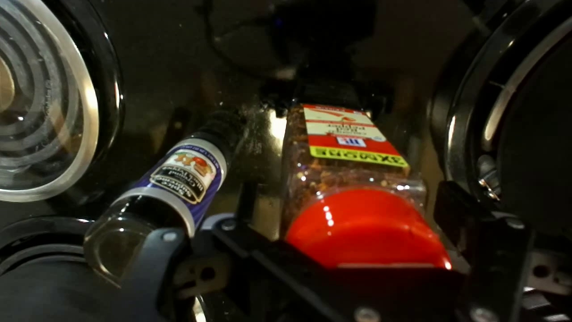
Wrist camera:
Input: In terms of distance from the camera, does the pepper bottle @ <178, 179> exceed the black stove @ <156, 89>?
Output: no
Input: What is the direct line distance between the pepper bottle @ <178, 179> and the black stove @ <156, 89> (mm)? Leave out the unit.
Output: 86
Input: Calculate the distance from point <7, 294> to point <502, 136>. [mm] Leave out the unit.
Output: 370
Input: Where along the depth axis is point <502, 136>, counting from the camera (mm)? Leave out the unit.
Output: 224
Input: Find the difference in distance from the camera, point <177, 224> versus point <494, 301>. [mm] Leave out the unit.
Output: 93
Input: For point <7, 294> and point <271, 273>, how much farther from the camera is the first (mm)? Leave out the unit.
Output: 154
